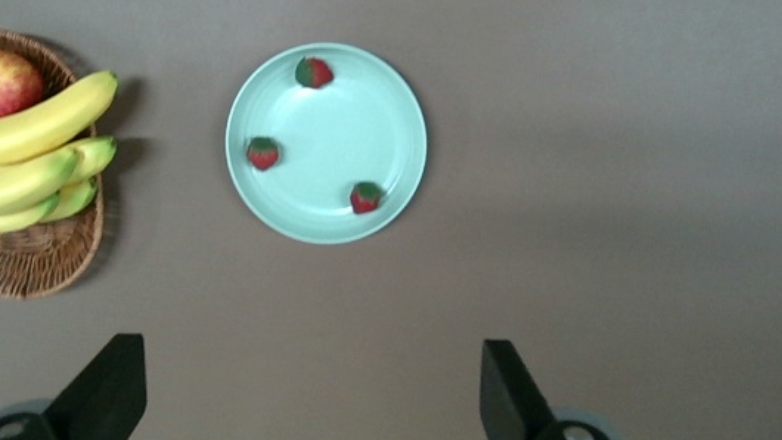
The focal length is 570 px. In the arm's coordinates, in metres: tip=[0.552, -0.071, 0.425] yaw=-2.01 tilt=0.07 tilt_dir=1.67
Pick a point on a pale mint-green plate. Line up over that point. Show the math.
Pale mint-green plate: pixel (353, 130)
Spot straight below the gripper: (364, 165)
Gap right in the picture ≈ -0.011 m
Gap up in the picture ≈ 0.036 m
Picture right, in the arm's axes = (cos(yaw), sin(yaw)) = (cos(-2.01), sin(-2.01)) = (-0.425, -0.905)
Picture up, in the arm's axes = (-sin(yaw), cos(yaw)) = (0.905, -0.425)
Move = gap right × picture right + gap up × picture up = -0.011 × (-0.425, -0.905) + 0.036 × (0.905, -0.425) = (0.037, -0.005) m
Target = tip + move = (0.552, -0.071) + (0.037, -0.005) = (0.589, -0.076) m
Distance to move = √(0.037² + (-0.005)²) = 0.037 m
Lined up before moving (within 0.02 m)? 0.037 ≥ 0.02, so no
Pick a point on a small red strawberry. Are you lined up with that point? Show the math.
Small red strawberry: pixel (366, 194)
Spot straight below the gripper: (364, 165)
Gap right in the picture ≈ 0.002 m
Gap up in the picture ≈ -0.026 m
Picture right, in the arm's axes = (cos(yaw), sin(yaw)) = (cos(-2.01), sin(-2.01)) = (-0.425, -0.905)
Picture up, in the arm's axes = (-sin(yaw), cos(yaw)) = (0.905, -0.425)
Move = gap right × picture right + gap up × picture up = 0.002 × (-0.425, -0.905) + (-0.026) × (0.905, -0.425) = (-0.024, 0.009) m
Target = tip + move = (0.552, -0.071) + (-0.024, 0.009) = (0.528, -0.062) m
Distance to move = √((-0.024)² + 0.009²) = 0.026 m
Lined up (within 0.02 m)? 0.026 ≥ 0.02, so no
